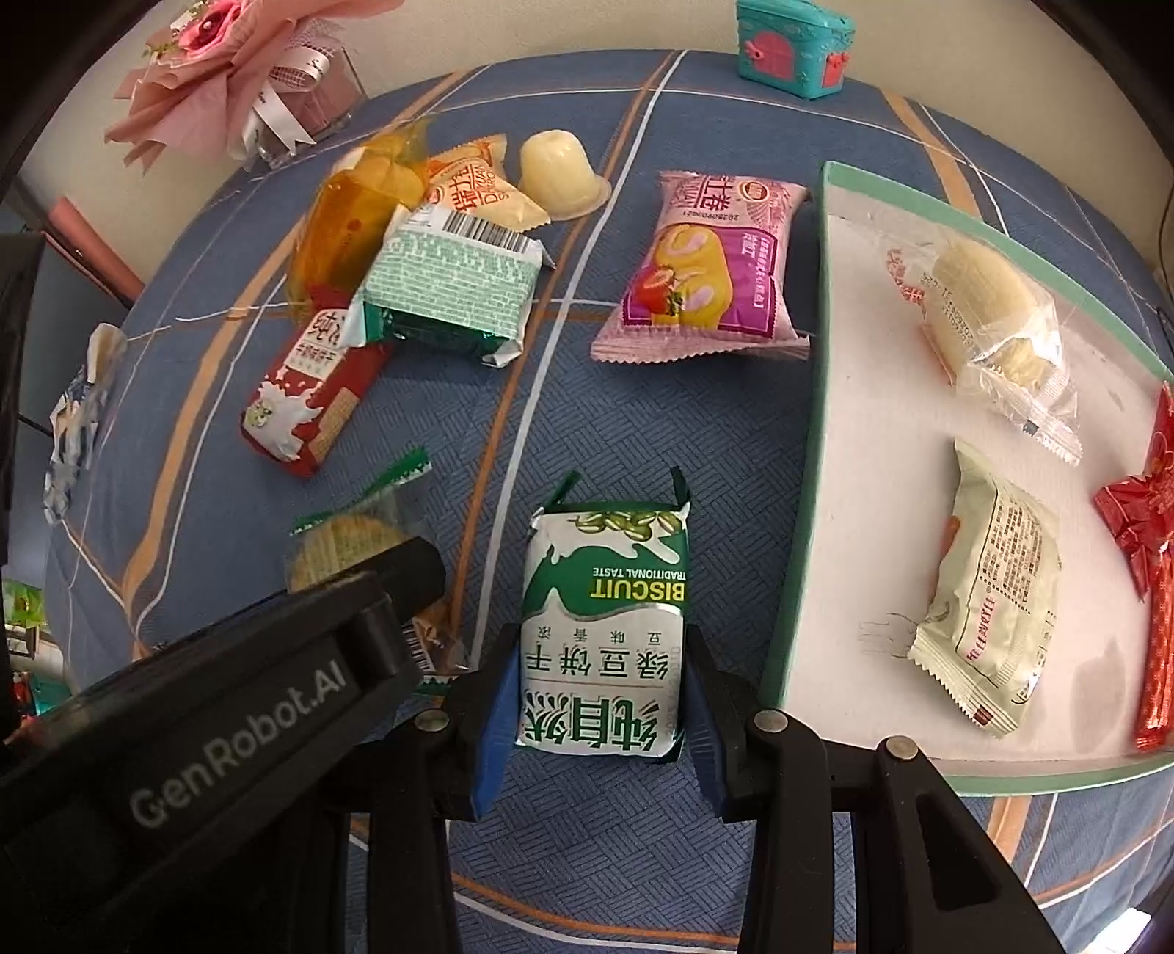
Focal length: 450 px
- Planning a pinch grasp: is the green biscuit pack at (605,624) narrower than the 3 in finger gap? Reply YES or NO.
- YES
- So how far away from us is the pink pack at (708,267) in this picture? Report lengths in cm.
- 12 cm, roughly.
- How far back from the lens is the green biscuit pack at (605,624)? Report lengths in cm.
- Looks like 10 cm.
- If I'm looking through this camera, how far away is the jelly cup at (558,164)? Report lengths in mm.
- 156 mm or so.
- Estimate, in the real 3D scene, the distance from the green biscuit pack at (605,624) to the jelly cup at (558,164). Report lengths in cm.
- 19 cm
